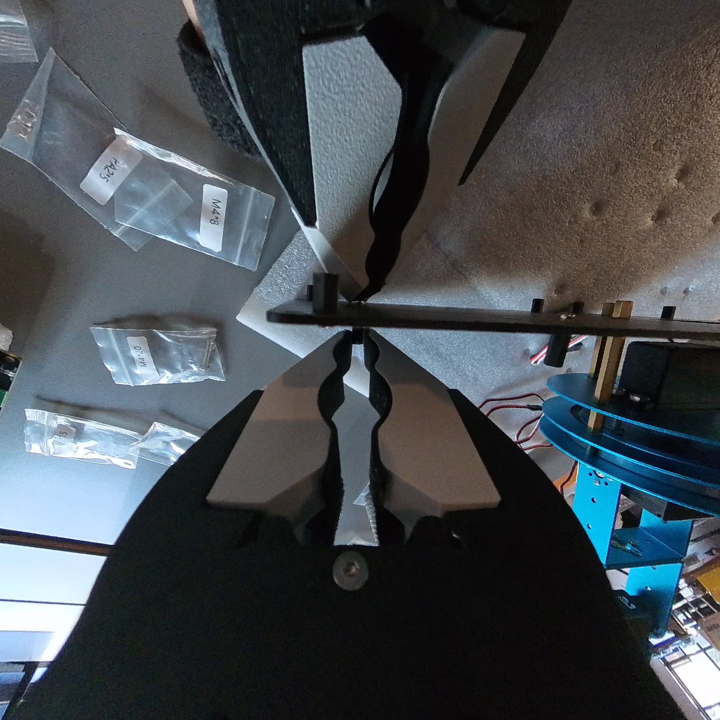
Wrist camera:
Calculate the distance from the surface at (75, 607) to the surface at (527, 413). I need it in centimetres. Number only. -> 49.3
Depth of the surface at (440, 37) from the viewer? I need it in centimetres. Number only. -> 7.5
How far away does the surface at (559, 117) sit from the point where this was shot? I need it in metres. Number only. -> 0.153
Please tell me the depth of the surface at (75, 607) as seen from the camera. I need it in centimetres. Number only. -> 30.9
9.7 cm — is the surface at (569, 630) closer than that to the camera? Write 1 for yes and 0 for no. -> 1
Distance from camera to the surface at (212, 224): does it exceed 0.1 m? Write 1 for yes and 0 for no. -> 1
